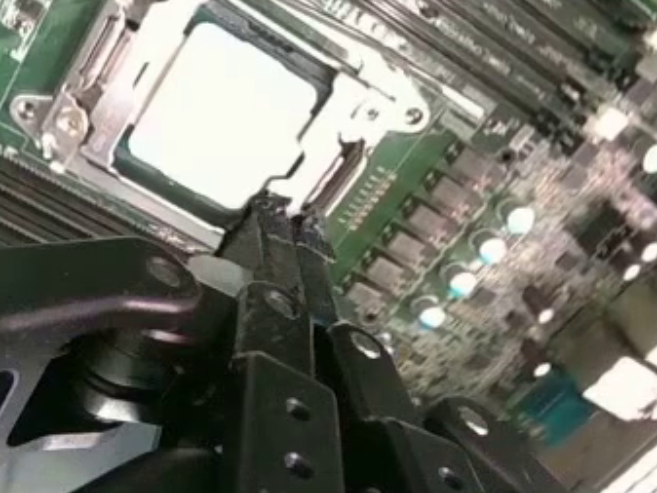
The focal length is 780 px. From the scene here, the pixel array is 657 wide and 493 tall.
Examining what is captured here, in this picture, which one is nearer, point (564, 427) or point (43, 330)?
point (43, 330)

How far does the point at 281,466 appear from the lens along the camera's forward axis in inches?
3.13

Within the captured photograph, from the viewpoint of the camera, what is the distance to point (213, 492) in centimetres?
8.0

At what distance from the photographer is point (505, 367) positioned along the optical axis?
276mm

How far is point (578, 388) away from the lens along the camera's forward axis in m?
0.275

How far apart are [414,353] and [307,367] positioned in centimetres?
16.4

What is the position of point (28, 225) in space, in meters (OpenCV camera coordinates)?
(-0.090, -0.007, 0.225)

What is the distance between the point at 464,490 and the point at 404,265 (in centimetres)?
15.9

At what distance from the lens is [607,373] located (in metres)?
0.245

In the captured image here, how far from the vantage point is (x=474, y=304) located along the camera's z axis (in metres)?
0.262

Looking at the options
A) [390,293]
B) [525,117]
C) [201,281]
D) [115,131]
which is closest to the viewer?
[201,281]

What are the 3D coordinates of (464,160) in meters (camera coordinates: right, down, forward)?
(0.038, -0.024, 0.230)

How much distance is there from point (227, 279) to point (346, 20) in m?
0.108

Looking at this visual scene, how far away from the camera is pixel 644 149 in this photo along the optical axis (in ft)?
0.793

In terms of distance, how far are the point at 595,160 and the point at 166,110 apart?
12.7 cm

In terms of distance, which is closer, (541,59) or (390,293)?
(541,59)

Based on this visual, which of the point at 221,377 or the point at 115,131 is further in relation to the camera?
the point at 115,131

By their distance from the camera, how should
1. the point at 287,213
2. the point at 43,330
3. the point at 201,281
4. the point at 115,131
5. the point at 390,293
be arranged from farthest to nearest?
the point at 390,293 → the point at 115,131 → the point at 287,213 → the point at 201,281 → the point at 43,330

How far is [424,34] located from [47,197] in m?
0.116

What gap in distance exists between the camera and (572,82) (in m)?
0.223

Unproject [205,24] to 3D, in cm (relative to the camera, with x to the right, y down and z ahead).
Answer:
(-3.2, -5.7, 19.9)

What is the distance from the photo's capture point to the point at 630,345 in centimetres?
25.1

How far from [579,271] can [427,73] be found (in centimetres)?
8.6
